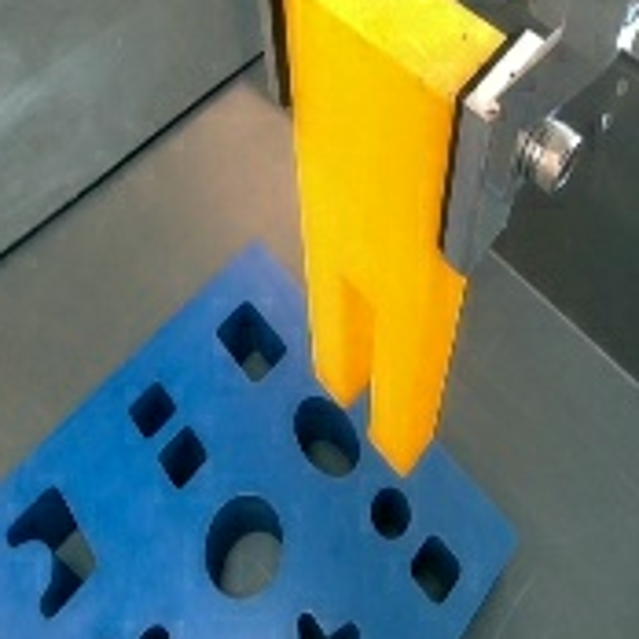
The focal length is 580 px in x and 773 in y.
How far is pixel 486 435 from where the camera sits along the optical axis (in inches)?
15.40

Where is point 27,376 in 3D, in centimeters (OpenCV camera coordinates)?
(-21.1, 3.0, 42.6)

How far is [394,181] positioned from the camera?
5.11 inches

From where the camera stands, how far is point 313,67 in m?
0.132

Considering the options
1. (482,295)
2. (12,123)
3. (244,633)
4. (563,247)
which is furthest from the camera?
(12,123)

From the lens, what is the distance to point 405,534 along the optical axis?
12.47 inches

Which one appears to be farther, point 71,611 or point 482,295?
point 482,295

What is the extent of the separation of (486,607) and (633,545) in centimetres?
10.0

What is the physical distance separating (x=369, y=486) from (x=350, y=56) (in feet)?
0.783

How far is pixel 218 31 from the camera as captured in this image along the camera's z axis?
0.545 m

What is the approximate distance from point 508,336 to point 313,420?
0.158 meters

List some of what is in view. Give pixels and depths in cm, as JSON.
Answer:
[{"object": "blue block", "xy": [207, 534], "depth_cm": 32.3}, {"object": "legs", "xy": [387, 350], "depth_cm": 17.8}]

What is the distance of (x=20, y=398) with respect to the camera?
1.375 ft

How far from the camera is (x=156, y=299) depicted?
0.449 m

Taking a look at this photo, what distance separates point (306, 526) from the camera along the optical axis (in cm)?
32.2

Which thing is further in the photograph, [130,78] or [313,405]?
[130,78]

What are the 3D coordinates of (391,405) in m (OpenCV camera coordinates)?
(0.025, 0.022, 0.197)
